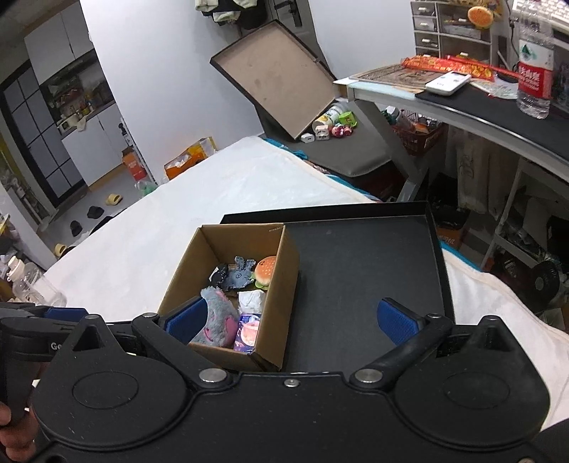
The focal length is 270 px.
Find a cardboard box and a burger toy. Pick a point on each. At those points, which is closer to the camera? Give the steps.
Cardboard box: pixel (214, 245), depth ≈ 43.4 cm
Burger toy: pixel (263, 270), depth ≈ 39.4 cm
Compare the depths: 39.4 < 43.4
Closer: burger toy
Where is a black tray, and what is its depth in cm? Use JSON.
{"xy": [384, 249], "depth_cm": 41.6}
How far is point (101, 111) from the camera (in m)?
1.91
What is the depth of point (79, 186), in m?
2.43
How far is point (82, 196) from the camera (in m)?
2.23
